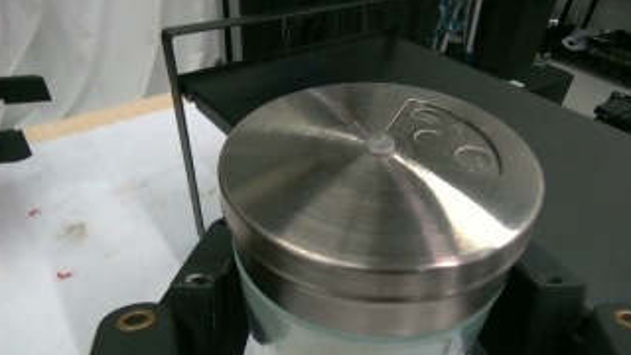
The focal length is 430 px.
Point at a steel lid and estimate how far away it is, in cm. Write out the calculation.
Location: (383, 184)
Edges: (221, 199), (534, 219)
Size in the image = sqrt((534 - 221)^2 + (219 - 199)^2) = 314 px
Actual size: about 4.6 cm
Distance = focal length * actual size / size in the image = 430 * 4.6 / 314 = 6.3 cm
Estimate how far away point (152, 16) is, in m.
1.571
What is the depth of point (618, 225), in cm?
19.6
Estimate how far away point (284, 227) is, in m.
0.060
